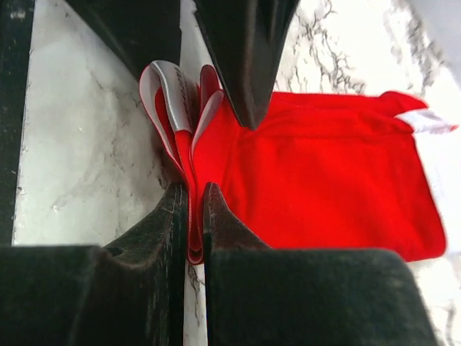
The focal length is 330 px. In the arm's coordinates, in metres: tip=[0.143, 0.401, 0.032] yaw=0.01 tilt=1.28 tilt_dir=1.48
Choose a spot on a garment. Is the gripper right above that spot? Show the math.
Garment: at (337, 171)
Going straight down, the gripper lands at: (198, 191)
Gap right in the picture ≈ 0.084 m
Gap up in the picture ≈ 0.020 m
Picture right, in the arm's axes = (cos(yaw), sin(yaw)) = (cos(0.01), sin(0.01)) = (1.000, 0.010)
Picture up, in the arm's axes = (-sin(yaw), cos(yaw)) = (-0.010, 1.000)
Move = gap right × picture right + gap up × picture up = 0.084 × (1.000, 0.010) + 0.020 × (-0.010, 1.000) = (0.084, 0.021) m
Target = tip + move = (0.143, 0.401) + (0.084, 0.021) = (0.227, 0.422) m
Length of the move = √(0.084² + 0.021²) = 0.087 m
Lined up (within 0.02 m)? 0.087 ≥ 0.02, so no
